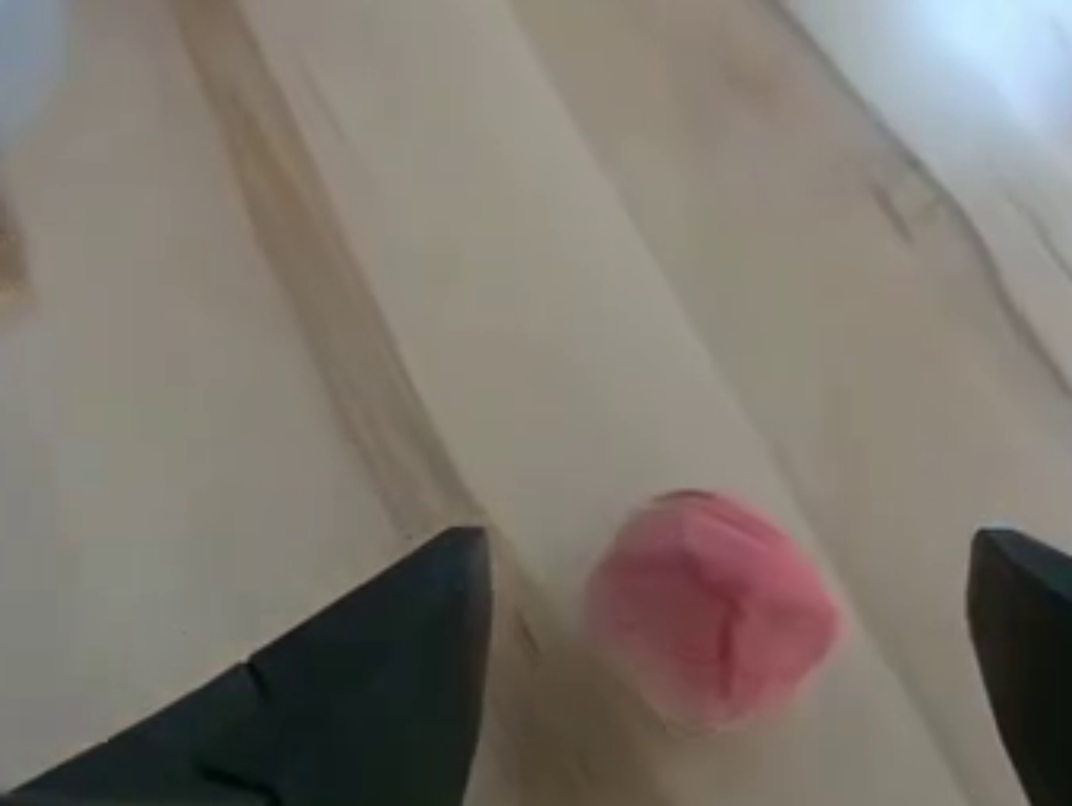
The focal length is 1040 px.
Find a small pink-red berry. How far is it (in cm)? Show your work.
Position in the image: (715, 610)
Endpoints: (624, 524), (794, 694)
Span in the image = sqrt((794 - 624)**2 + (694 - 524)**2) = 240 px
Actual span ~ 2.9 cm
Distance from the camera = focal length * actual span / span in the image = 1040 * 2.9 / 240 = 12.6 cm
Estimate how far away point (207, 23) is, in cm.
17.6
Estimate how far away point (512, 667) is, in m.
0.136
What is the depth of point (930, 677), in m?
0.145
